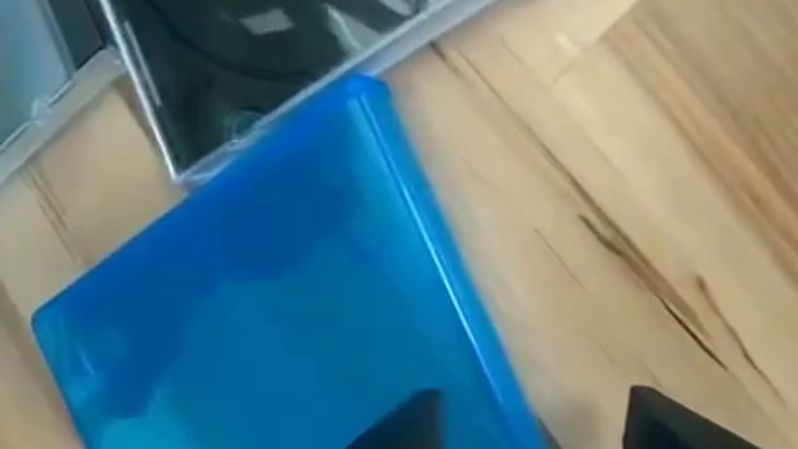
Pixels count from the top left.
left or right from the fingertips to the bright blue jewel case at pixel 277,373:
left
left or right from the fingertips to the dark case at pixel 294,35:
left
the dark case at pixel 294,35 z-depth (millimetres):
136
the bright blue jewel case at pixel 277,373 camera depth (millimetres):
145
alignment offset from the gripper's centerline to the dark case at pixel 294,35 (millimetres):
51 left, 63 up
